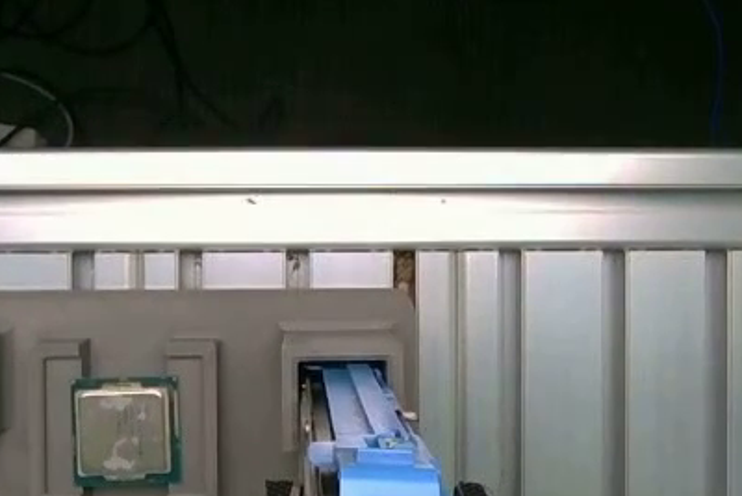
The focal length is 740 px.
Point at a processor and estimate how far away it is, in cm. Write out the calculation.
Location: (125, 431)
Edge pixels: (74, 433), (179, 430)
Apparent size = √((179 - 74)² + (433 - 430)²) = 105 px
Real size ≈ 3.6 cm
Distance from the camera = focal length × real size / apparent size = 740 × 3.6 / 105 = 25.4 cm
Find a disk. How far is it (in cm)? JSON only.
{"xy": [357, 407], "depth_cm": 18.2}
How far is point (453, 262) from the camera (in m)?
0.28
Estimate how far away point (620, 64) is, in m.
1.12
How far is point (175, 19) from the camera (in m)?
1.11
